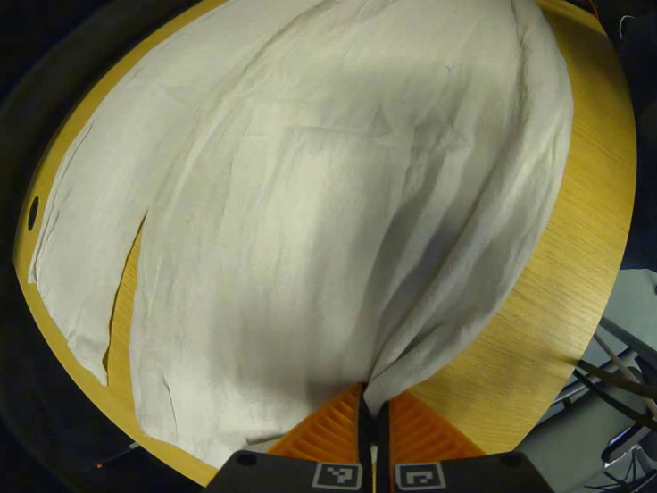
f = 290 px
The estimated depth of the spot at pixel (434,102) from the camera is 12.0 centimeters.
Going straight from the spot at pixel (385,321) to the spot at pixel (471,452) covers 7.3 centimeters.
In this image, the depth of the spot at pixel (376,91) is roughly 12.8 centimeters.
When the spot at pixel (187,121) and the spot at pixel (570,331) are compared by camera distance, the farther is the spot at pixel (187,121).
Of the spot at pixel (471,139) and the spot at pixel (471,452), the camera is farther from the spot at pixel (471,139).
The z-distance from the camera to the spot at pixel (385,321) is 11.9 centimeters.
